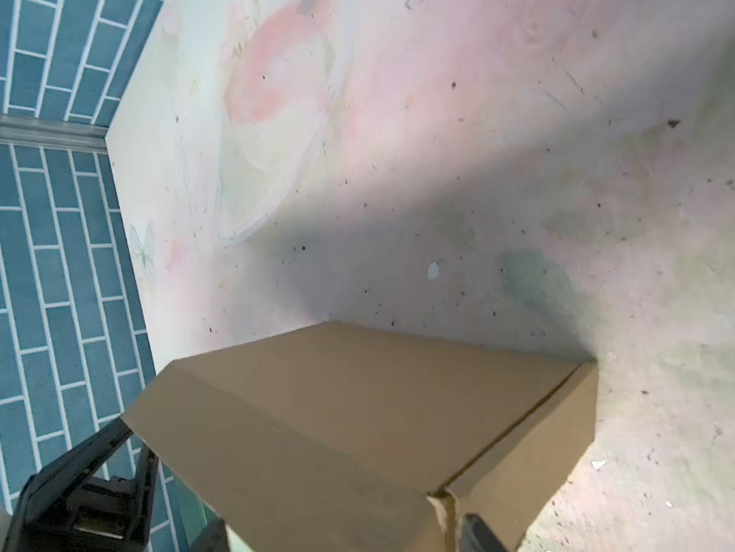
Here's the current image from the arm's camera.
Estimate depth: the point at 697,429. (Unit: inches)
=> Around 7.6 in
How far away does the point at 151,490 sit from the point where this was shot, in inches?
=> Around 9.2 in
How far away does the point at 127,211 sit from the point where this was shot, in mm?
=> Around 671 mm
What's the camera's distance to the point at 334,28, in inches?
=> Around 12.7 in
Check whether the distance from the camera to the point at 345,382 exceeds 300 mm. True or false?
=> False
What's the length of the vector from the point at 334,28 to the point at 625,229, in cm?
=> Around 24.4 cm
